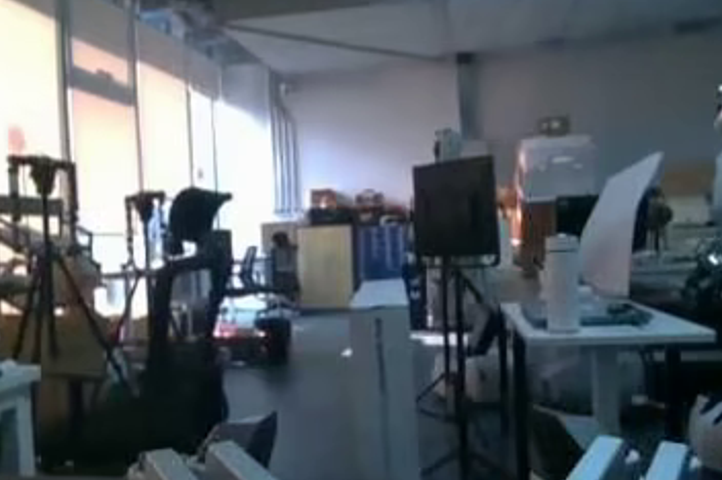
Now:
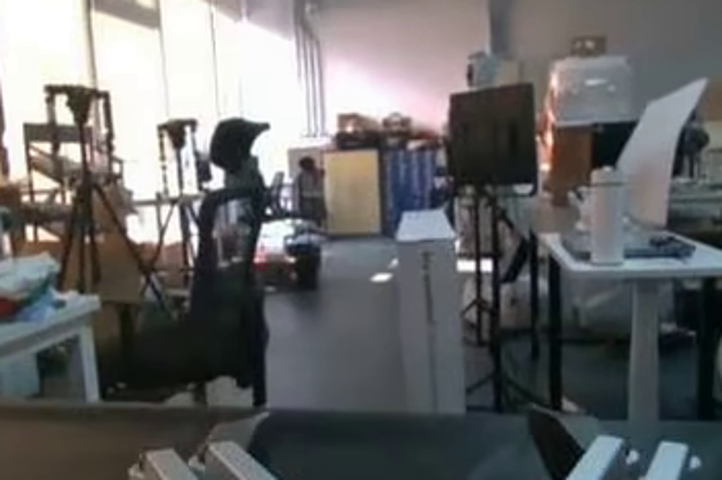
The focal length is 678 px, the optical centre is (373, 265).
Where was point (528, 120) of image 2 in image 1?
[488, 190]
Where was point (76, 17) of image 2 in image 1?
[52, 93]
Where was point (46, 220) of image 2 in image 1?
[9, 293]
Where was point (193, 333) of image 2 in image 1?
[146, 407]
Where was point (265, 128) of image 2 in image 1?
[227, 198]
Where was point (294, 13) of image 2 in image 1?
[269, 93]
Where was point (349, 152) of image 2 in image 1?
[323, 227]
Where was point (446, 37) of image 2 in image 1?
[416, 117]
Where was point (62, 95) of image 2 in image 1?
[26, 166]
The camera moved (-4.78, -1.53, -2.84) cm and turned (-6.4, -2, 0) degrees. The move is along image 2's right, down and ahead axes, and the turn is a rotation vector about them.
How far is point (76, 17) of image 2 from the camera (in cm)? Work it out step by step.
Same point in image 1: (52, 93)
Lens distortion: small
Without the rotation = (52, 93) rotated by (6.4, 2, 0) degrees = (70, 13)
Disparity in x = 70 − 76 = -6 px, too small to triangulate
Depth ≈ 573.3 cm
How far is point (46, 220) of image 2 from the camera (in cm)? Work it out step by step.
Same point in image 1: (9, 293)
Lens distortion: small
Without the rotation = (9, 293) rotated by (6.4, 2, 0) degrees = (38, 217)
Disparity in x = 38 − 46 = -8 px, too small to triangulate
Depth ≈ 427.2 cm
